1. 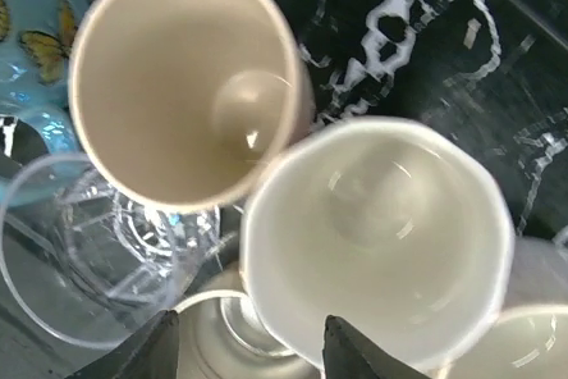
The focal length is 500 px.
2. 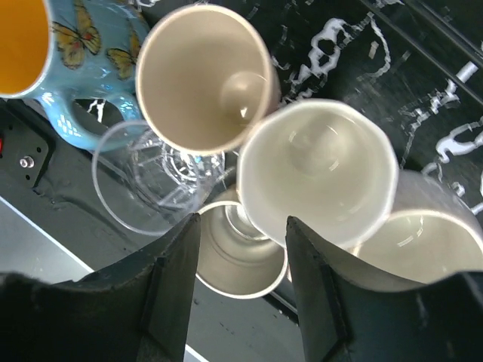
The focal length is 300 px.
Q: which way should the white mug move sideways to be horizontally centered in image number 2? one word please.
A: Left.
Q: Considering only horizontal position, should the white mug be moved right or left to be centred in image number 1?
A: Left.
